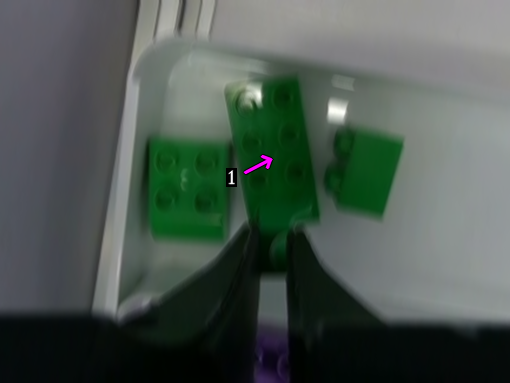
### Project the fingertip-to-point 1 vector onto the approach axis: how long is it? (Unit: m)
0.049

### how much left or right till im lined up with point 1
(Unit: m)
left: 0.004

